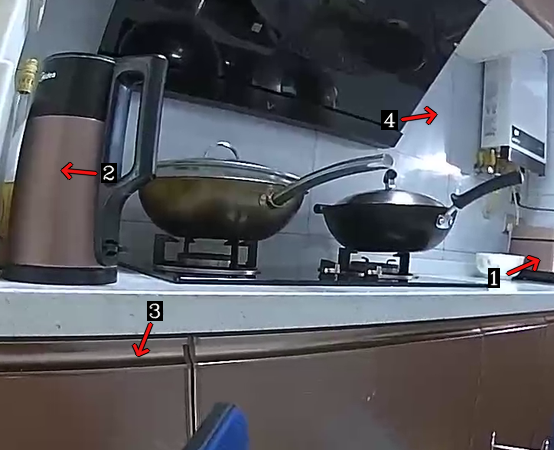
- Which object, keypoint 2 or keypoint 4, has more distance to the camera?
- Keypoint 4
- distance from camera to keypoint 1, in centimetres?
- 154.2 cm
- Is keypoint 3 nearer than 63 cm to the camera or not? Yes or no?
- Yes
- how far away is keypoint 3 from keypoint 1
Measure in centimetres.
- 154.1 cm
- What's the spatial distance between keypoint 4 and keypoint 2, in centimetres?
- 139.6 cm
